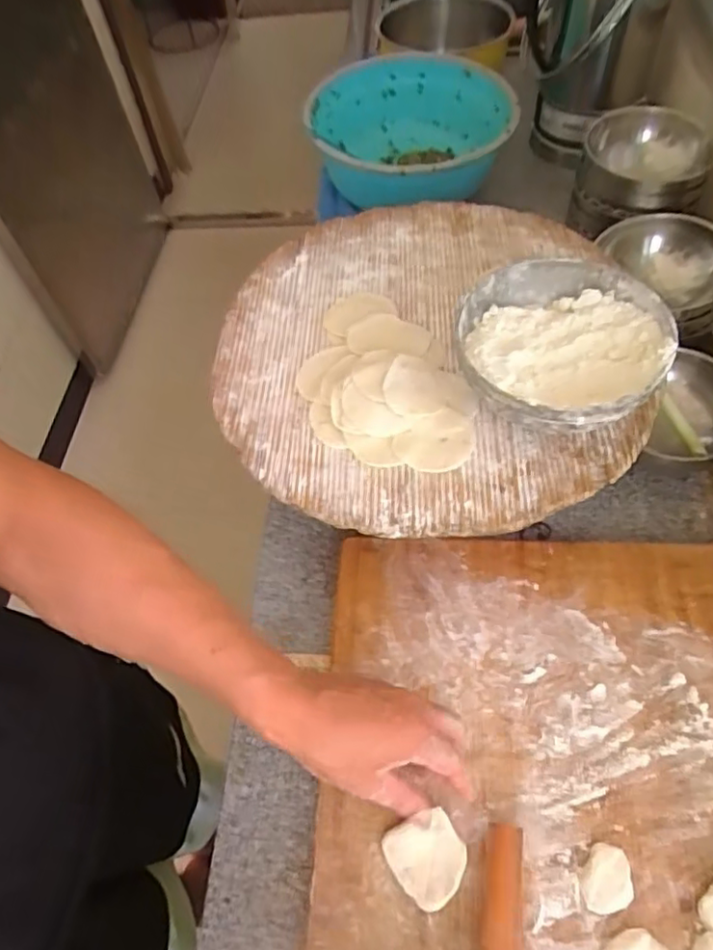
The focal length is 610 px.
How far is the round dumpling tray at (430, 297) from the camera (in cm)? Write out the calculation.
Edges: (211, 390), (658, 390)
True span ~ 43.4 cm
Span in the image = 658 - 211 = 447 px
Distance = focal length * true span / span in the image = 610 * 43.4 / 447 = 59.2 cm
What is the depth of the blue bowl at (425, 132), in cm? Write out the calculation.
Edges: (303, 120), (519, 120)
True span ~ 30.9 cm
Span in the image = 519 - 303 = 216 px
Distance = focal length * true span / span in the image = 610 * 30.9 / 216 = 87.3 cm
